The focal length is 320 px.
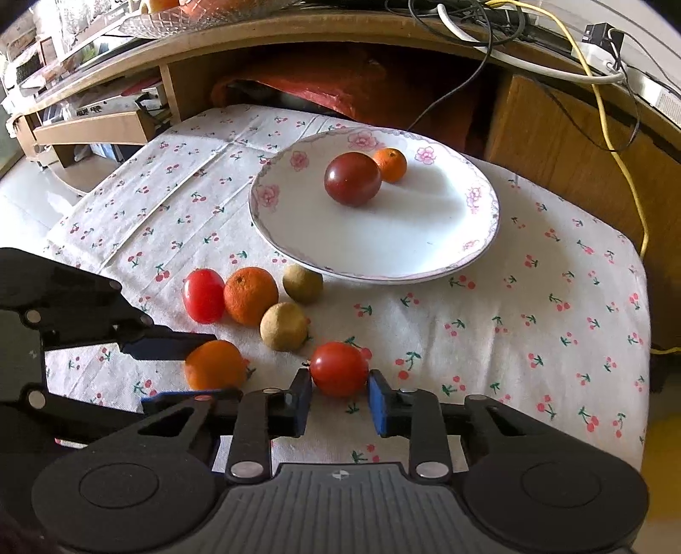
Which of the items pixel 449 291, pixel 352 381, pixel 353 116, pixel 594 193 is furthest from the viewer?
pixel 353 116

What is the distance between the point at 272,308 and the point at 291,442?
0.073 metres

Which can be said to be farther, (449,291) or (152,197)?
(152,197)

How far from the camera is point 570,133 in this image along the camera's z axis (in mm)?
200

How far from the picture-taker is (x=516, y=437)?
0.063 metres

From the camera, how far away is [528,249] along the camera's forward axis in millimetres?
220

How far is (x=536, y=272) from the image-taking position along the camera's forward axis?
8.18 inches

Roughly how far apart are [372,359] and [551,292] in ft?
0.474

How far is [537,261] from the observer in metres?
0.214

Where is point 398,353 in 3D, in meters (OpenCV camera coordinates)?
(0.032, 0.031, 0.178)

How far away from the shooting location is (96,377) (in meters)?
0.164

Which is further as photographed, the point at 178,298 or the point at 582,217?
the point at 582,217

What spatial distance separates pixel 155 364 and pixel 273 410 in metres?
0.123

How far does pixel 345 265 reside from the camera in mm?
203

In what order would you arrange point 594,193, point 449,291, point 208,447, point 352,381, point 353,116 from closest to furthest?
1. point 208,447
2. point 352,381
3. point 449,291
4. point 594,193
5. point 353,116

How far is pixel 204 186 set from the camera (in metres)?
0.270

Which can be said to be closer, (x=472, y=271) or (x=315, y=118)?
(x=472, y=271)

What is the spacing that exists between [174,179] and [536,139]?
1.180 ft

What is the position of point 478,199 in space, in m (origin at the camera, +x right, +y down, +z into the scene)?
(0.105, -0.078, 0.219)

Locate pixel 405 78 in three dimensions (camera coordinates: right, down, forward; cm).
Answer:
(8.0, -28.3, 32.5)

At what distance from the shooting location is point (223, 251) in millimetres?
226

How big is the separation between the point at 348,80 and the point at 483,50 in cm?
18.4

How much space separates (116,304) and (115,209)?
0.652 ft
